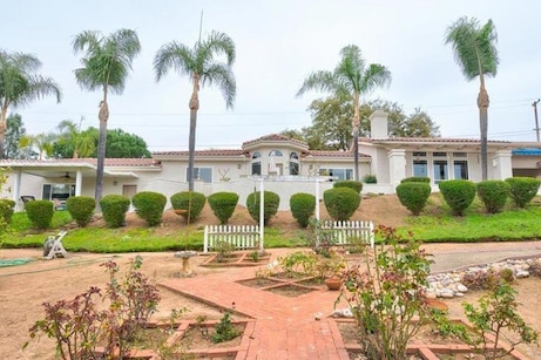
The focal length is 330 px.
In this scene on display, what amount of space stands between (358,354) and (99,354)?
268cm

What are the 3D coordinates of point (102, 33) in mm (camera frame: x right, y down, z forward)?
(-9360, -8163, 19095)

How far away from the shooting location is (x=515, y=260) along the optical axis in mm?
7188

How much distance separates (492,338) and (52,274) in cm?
948

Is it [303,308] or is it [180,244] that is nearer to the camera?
[303,308]

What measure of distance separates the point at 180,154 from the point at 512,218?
1862 cm

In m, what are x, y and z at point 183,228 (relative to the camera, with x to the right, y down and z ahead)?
(-4.02, 2.27, 15.31)

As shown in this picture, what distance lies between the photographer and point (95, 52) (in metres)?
18.8

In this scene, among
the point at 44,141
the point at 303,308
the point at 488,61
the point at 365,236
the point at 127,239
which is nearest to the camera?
the point at 303,308

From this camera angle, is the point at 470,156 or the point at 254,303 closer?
the point at 254,303

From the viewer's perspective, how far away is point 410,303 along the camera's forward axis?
278cm

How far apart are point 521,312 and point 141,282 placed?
5.27 meters

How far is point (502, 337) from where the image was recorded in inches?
143

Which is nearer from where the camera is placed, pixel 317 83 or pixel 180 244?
pixel 180 244

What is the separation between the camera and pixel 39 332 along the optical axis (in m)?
4.61

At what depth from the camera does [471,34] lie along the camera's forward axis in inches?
731

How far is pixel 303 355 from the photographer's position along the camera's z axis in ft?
10.4

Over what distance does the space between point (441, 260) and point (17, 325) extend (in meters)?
8.70

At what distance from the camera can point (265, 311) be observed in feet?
15.6

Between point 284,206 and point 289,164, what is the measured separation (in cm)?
341

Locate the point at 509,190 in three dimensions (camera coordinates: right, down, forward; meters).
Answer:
(11.42, 0.52, 15.14)

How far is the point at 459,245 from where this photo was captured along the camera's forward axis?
11.0 m

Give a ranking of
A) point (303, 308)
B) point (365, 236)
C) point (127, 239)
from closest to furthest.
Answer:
point (303, 308)
point (365, 236)
point (127, 239)
